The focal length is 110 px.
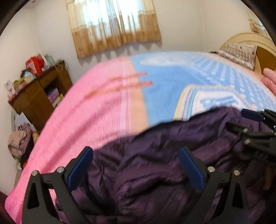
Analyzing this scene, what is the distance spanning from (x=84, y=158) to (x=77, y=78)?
2057mm

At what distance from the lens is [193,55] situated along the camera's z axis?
2.384ft

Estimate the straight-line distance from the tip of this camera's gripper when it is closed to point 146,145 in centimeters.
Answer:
2.8

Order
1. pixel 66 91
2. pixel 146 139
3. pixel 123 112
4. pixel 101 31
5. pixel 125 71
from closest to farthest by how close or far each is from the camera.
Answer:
pixel 146 139, pixel 123 112, pixel 125 71, pixel 101 31, pixel 66 91

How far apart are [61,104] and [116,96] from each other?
10.29 inches

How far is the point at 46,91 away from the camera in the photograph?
1.141 metres

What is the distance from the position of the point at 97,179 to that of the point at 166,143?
0.375 feet

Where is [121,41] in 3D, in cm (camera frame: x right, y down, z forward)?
(-22.1, -120.3, 133.9)

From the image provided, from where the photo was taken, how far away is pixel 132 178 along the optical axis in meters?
0.115

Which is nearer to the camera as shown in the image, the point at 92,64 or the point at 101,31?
the point at 101,31

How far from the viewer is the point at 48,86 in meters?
1.189

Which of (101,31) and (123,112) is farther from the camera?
(101,31)

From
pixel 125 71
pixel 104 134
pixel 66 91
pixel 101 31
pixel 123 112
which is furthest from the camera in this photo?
pixel 66 91

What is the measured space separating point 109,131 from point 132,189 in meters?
0.144

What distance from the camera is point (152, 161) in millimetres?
141

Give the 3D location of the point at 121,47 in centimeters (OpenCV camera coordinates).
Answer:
(-22.1, -116.5, 146.1)

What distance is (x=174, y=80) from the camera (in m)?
0.369

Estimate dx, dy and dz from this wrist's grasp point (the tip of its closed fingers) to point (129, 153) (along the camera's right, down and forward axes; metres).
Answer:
(-0.007, 0.015, 0.015)

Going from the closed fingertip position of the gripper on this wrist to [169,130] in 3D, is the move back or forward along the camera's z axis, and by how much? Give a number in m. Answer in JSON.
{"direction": "forward", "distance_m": 0.036}

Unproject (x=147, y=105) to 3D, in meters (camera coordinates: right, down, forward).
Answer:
(0.032, -0.034, 0.277)

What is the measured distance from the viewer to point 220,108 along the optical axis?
17.3 cm

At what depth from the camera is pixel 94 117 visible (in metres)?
0.265

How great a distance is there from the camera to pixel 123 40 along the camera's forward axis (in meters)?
1.337

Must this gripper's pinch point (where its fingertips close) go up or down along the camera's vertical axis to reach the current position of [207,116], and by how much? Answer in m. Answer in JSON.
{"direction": "up", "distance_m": 0.039}

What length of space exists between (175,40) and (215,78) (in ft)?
5.278

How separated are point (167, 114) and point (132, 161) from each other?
149 millimetres
